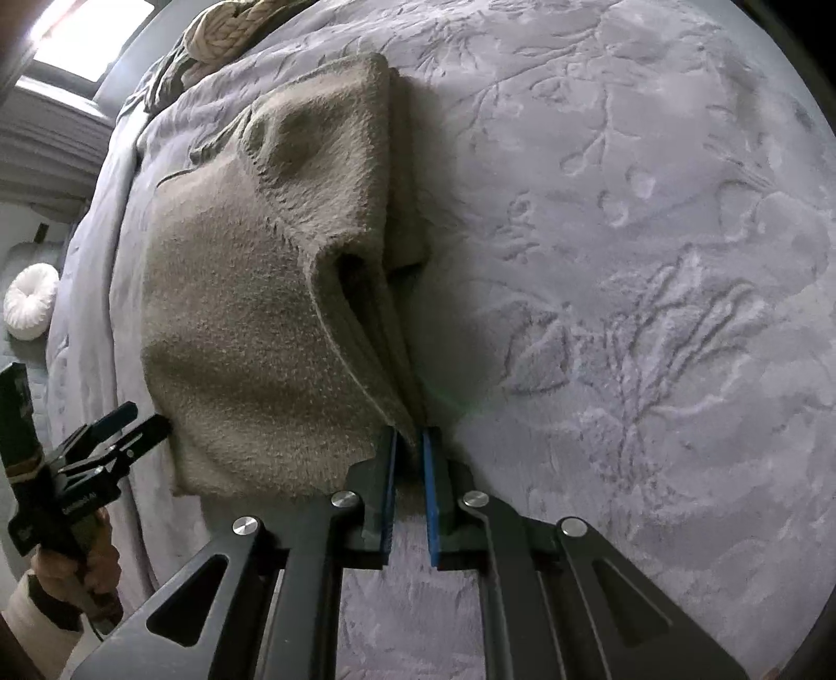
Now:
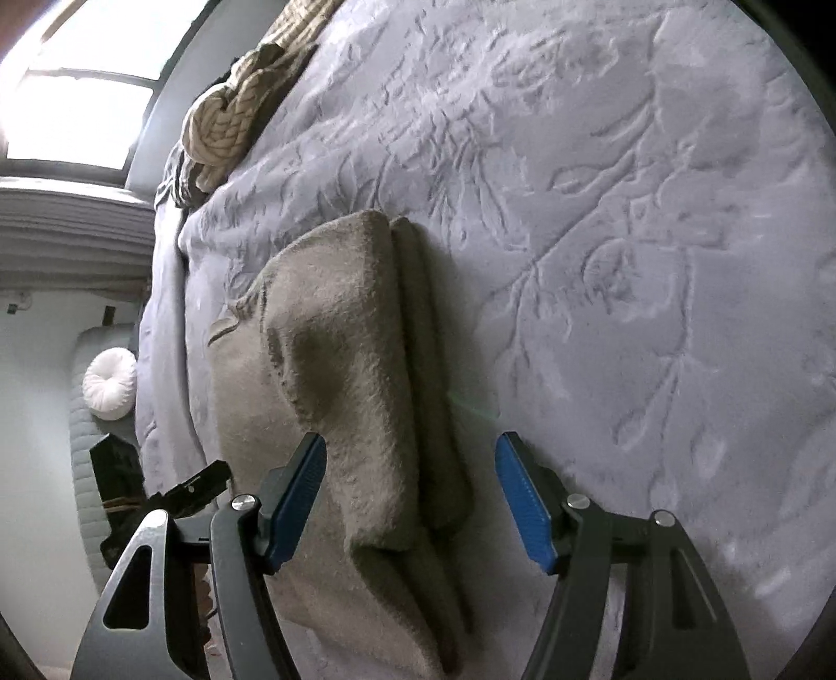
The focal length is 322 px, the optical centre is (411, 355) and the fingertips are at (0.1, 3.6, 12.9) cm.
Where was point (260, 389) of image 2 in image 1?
[218, 189]
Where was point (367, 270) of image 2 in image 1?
[370, 76]
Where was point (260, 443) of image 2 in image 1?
[201, 235]
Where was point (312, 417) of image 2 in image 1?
[275, 183]
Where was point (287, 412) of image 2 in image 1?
[247, 193]
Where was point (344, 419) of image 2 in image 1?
[312, 174]
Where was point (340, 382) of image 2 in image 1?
[321, 145]
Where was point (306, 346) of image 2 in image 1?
[296, 122]
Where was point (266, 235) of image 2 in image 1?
[254, 96]
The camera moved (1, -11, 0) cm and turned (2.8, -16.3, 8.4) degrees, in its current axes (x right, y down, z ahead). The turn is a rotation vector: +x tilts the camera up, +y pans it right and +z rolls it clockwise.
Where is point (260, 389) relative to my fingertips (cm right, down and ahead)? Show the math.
Match in image 1: (218, 189)
Lens distortion: too large to triangulate
Depth by eye ≈ 20.7 cm
Right of the camera ≈ -10.6 cm
Down from the camera ≈ 2.4 cm
Offset = (right, down, depth) − fingertips = (-10.6, 2.4, 20.7) − (0.1, 3.6, 12.9) = (-10.7, -1.2, 7.8) cm
Between the fingers? no
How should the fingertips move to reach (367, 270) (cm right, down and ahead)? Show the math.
Match in image 1: (370, 76)
Lens distortion: too large to triangulate
Depth by eye ≈ 14.5 cm
Right of the camera = (x − centre x) × depth / focal length = (367 − 411) × 14.5 / 322 = -2.0 cm
Down from the camera = (y − centre y) × depth / focal length = (270 − 355) × 14.5 / 322 = -3.8 cm
Offset = (right, down, depth) − fingertips = (-2.0, -3.8, 14.5) − (0.1, 3.6, 12.9) = (-2.1, -7.4, 1.6) cm
Between the fingers? no
